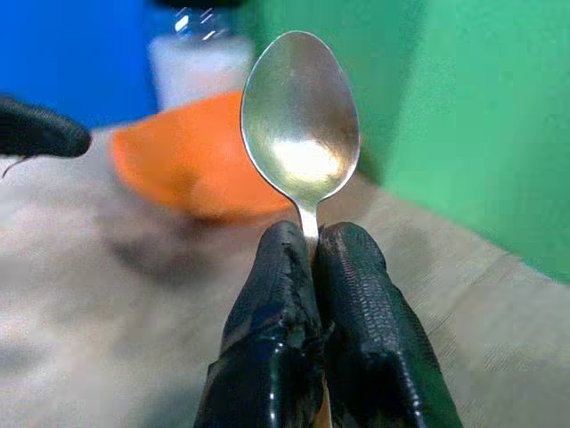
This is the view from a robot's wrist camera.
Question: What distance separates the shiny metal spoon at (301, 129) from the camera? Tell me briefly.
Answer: Looking through the camera, the shiny metal spoon at (301, 129) is about 0.119 meters away.

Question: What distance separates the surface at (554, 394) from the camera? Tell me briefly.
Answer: Looking through the camera, the surface at (554, 394) is about 0.212 meters away.

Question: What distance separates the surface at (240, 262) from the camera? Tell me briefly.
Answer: Looking through the camera, the surface at (240, 262) is about 0.279 meters away.

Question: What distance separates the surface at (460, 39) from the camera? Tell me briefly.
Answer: Looking through the camera, the surface at (460, 39) is about 0.248 meters away.

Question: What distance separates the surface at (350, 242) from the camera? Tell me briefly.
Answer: Looking through the camera, the surface at (350, 242) is about 0.085 meters away.

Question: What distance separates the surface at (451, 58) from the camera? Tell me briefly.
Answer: Looking through the camera, the surface at (451, 58) is about 0.258 meters away.

